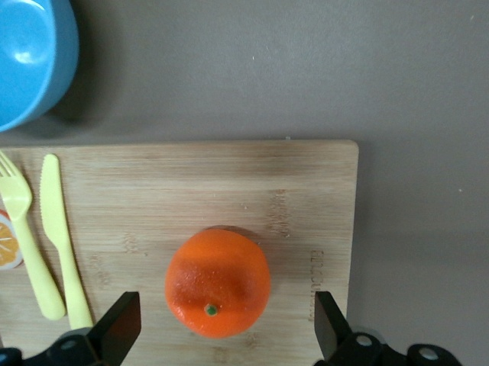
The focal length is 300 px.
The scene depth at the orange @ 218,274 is 18.8 centimetres.
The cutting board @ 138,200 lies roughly 11.4 centimetres from the fingertips.
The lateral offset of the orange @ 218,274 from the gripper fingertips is 0.8 centimetres left.
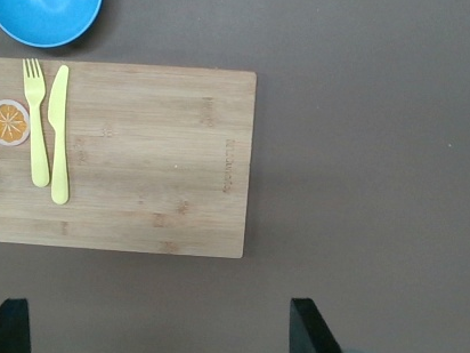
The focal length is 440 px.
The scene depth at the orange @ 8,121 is 54.7 centimetres.
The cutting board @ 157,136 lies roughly 38.9 centimetres from the fingertips.
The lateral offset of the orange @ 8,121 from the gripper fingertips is 21.3 centimetres left.
